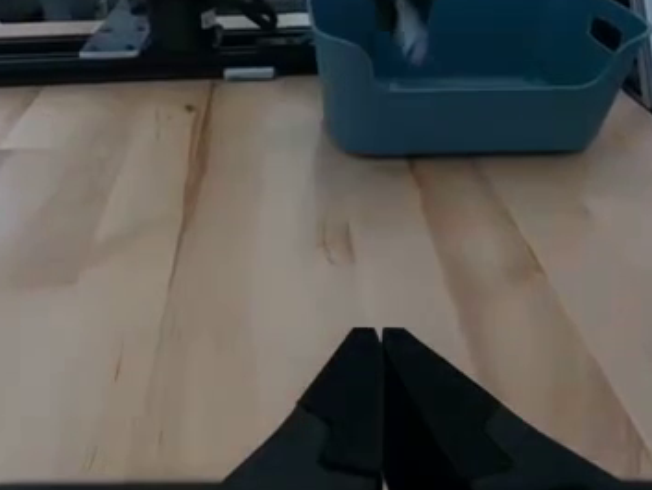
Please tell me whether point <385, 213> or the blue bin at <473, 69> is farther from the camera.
The blue bin at <473, 69>

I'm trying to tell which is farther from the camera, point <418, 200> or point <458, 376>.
Point <418, 200>

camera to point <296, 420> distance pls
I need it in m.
Roughly 0.069 meters

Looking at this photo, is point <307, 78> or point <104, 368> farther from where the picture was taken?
Point <307, 78>

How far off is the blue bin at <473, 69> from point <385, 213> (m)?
Roughly 0.196 meters

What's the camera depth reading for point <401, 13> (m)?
Roughly 0.255 meters

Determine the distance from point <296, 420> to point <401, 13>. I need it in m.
Roughly 0.223 meters

